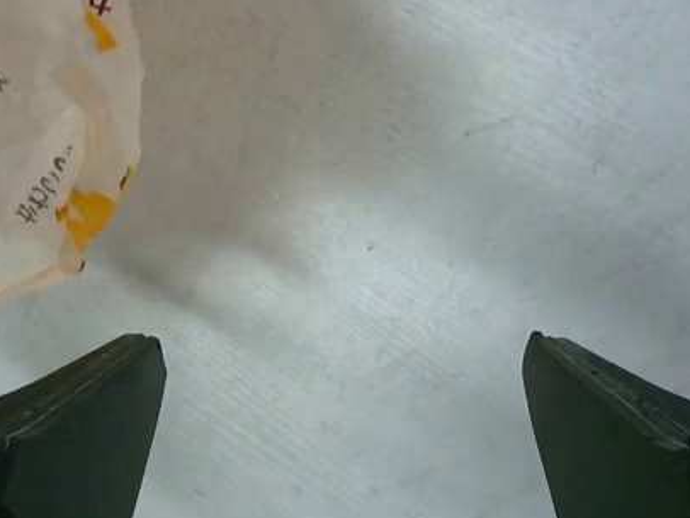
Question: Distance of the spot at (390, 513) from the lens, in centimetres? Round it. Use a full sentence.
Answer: The spot at (390, 513) lies at roughly 33 centimeters from the camera.

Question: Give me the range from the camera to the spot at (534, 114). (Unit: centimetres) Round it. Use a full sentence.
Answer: The distance from the camera to the spot at (534, 114) is 29 centimeters.

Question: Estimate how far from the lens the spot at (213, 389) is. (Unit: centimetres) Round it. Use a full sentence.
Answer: As far as I can tell, the spot at (213, 389) is 35 centimeters from the camera.

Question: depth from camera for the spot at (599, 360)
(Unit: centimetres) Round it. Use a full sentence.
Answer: The distance from the camera to the spot at (599, 360) is 12 centimeters.

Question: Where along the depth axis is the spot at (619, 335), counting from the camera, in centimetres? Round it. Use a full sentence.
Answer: The photo places the spot at (619, 335) at a depth of 29 centimeters.

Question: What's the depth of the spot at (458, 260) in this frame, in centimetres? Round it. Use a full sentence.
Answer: The camera's distance to the spot at (458, 260) comes out to 30 centimeters.

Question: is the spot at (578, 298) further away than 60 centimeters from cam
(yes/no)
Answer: no

